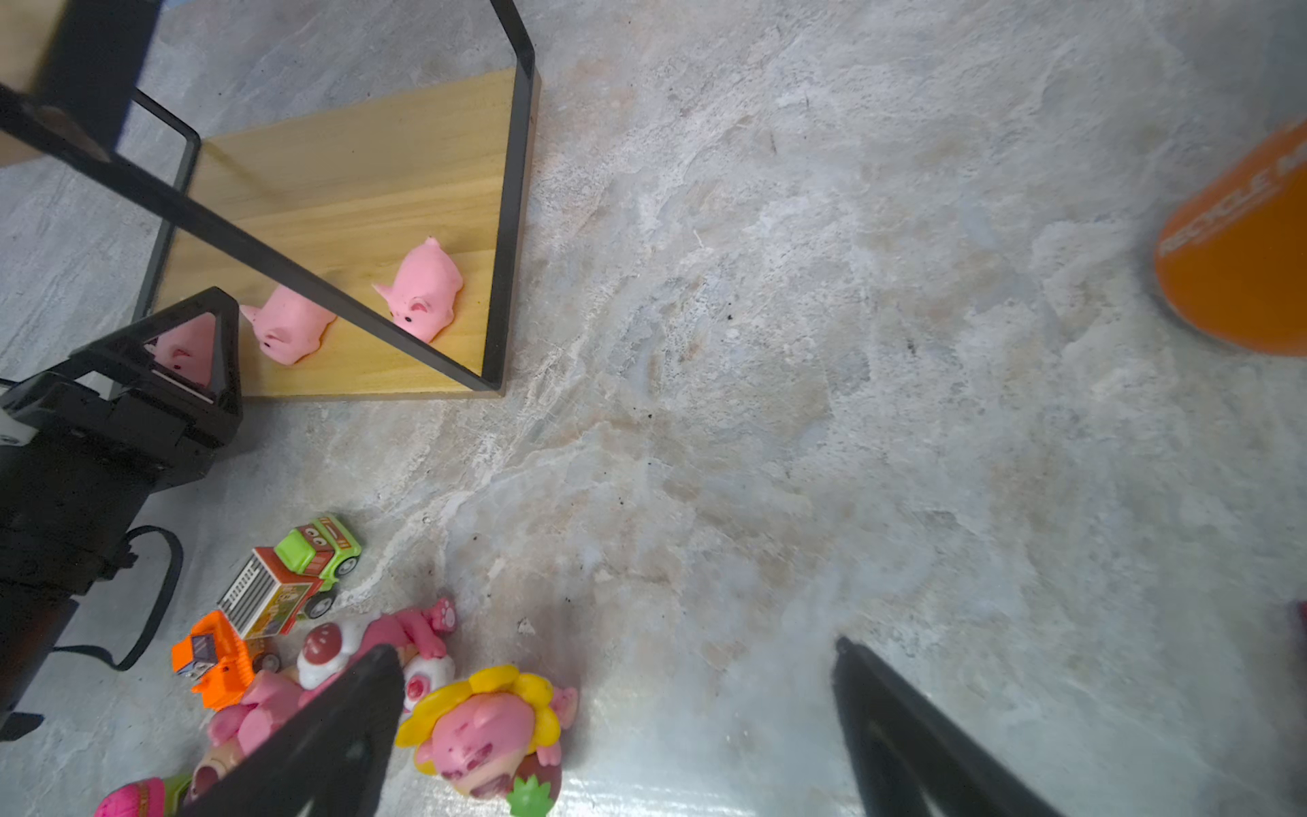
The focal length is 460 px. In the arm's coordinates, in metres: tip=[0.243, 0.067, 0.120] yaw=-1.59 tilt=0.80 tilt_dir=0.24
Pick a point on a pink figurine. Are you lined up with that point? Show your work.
Pink figurine: at (429, 282)
Going straight down, the gripper lands at: (682, 612)
Error right in the picture ≈ -0.115 m
Error up in the picture ≈ 0.146 m
Picture right, in the arm's axes = (cos(yaw), sin(yaw)) = (cos(-1.59), sin(-1.59)) = (-0.019, -1.000)
Picture up, in the arm's axes = (-sin(yaw), cos(yaw)) = (1.000, -0.019)
Move = error right × picture right + error up × picture up = -0.115 × (-0.019, -1.000) + 0.146 × (1.000, -0.019) = (0.148, 0.112) m
Target = tip + move = (0.243, 0.067) + (0.148, 0.112) = (0.391, 0.179) m
Length of the move = √(0.148² + 0.112²) = 0.186 m
Lined up (within 0.02 m)? 0.186 ≥ 0.02, so no
